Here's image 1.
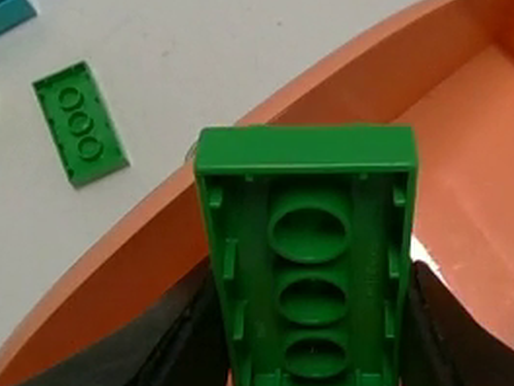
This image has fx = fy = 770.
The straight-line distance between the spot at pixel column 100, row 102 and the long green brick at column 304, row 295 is 0.317 m.
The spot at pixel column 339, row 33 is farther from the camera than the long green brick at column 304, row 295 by 0.301 m.
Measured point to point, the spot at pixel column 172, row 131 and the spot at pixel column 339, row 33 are 0.109 m apart.
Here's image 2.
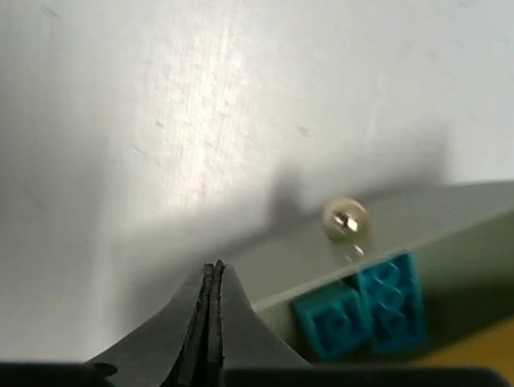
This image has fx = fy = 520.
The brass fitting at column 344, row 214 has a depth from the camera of 0.257 m.
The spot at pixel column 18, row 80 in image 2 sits 0.262 m from the camera.
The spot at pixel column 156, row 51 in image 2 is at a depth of 0.279 m.
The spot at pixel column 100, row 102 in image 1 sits 0.427 m from the camera.
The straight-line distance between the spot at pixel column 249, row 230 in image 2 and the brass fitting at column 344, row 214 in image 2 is 0.072 m.
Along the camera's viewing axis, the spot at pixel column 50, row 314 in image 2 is 0.284 m out.
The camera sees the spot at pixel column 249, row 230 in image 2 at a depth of 0.310 m.
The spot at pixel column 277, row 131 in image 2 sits 0.305 m from the camera.
